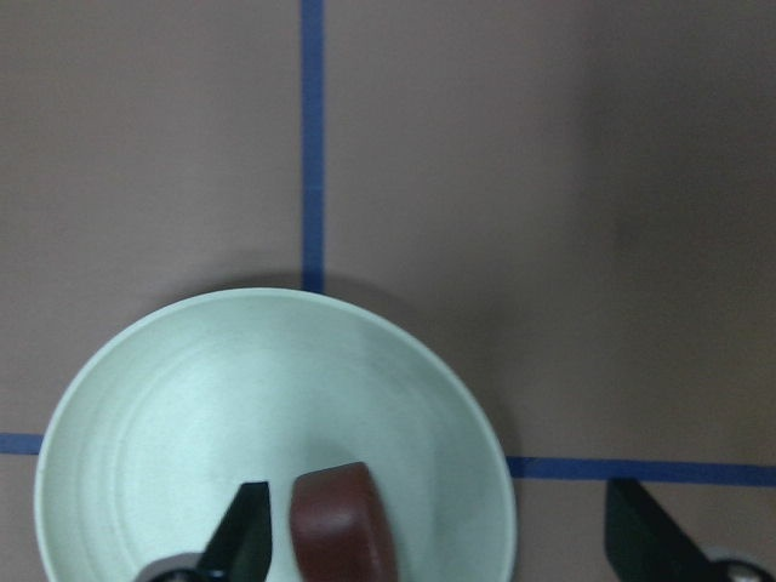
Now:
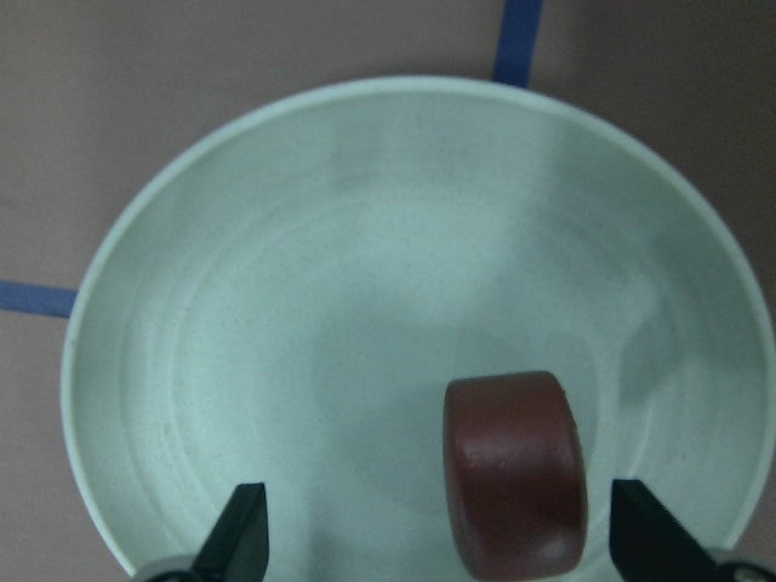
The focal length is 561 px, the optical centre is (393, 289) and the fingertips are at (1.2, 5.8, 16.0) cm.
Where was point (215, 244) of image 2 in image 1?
[135, 396]
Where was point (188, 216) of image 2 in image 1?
[115, 380]
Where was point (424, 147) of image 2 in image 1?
[263, 323]
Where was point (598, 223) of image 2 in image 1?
[381, 359]
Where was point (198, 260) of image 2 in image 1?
[125, 407]
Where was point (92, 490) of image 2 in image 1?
[57, 577]
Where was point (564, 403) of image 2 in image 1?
[369, 482]
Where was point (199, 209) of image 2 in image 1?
[122, 375]
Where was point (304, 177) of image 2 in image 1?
[189, 347]
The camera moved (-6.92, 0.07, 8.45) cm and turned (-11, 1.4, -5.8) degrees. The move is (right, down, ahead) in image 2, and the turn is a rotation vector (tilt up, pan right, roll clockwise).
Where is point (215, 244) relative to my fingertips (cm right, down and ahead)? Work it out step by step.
Match in image 1: (135, 396)
Lens distortion: small
Corrected for the turn = (135, 396) rotated by (11, -1.4, 5.8) degrees = (118, 261)
Parallax in x = 118 − 215 = -97 px
Pixels from centre = 118 − 393 = -275 px
Depth = (focal length × move right − pixels from centre × move ahead) ÷ parallax = (561 × (-6.92) − (-275) × 8.45) ÷ (-97) = (-3882.12 − (-2323.75)) ÷ (-97) = -1558.37 ÷ (-97) = 16.1 cm
Right of the camera = (x − centre x) × depth ÷ focal length = (215 − 393) × 16.1 ÷ 561 = -5.1 cm
Down from the camera = (y − centre y) × depth ÷ focal length = (244 − 289) × 16.1 ÷ 561 = -1.3 cm
From the fingertips = (right, down, depth) − fingertips = (-5.1, -1.3, 16.1) − (1.2, 5.8, 16.0) = (-6.3, -7.1, 0.1) cm
If I closed now, would that point be between the fingertips? no
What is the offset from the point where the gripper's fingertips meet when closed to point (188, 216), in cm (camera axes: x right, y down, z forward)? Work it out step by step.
Match in image 1: (115, 380)
Lens distortion: small
Corrected for the turn = (115, 380) rotated by (11, -1.4, 5.8) degrees = (98, 243)
Parallax in x = 98 − 188 = -90 px
Pixels from centre = 98 − 393 = -295 px
Depth = (focal length × move right − pixels from centre × move ahead) ÷ parallax = (561 × (-6.92) − (-295) × 8.45) ÷ (-90) = (-3882.12 − (-2492.75)) ÷ (-90) = -1389.37 ÷ (-90) = 15.4 cm
Right of the camera = (x − centre x) × depth ÷ focal length = (188 − 393) × 15.4 ÷ 561 = -5.6 cm
Down from the camera = (y − centre y) × depth ÷ focal length = (216 − 289) × 15.4 ÷ 561 = -2.0 cm
From the fingertips = (right, down, depth) − fingertips = (-5.6, -2.0, 15.4) − (1.2, 5.8, 16.0) = (-6.8, -7.8, -0.6) cm
If I closed now, would that point be between the fingertips? no
